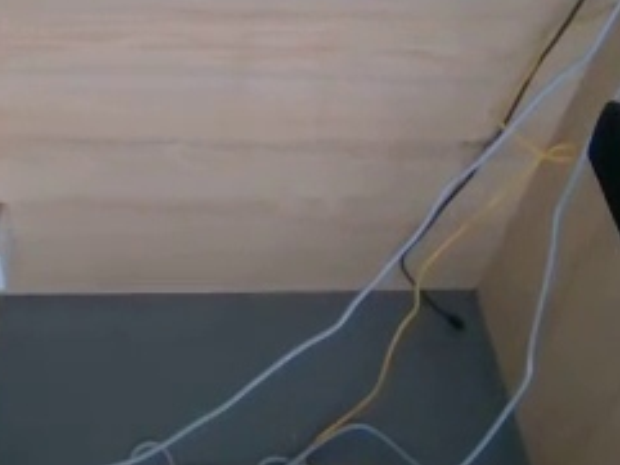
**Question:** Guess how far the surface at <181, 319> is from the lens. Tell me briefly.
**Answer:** I'd estimate 1243 mm.

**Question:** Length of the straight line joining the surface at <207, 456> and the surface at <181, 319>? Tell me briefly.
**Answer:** That's roughly 203 mm.

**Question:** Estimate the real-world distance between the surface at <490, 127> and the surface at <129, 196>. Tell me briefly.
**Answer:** About 474 mm.

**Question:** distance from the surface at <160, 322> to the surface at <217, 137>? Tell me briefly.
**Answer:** 336 mm or so.

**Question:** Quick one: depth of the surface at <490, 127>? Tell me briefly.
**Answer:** Looks like 1099 mm.

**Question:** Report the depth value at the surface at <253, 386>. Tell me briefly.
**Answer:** 1205 mm.

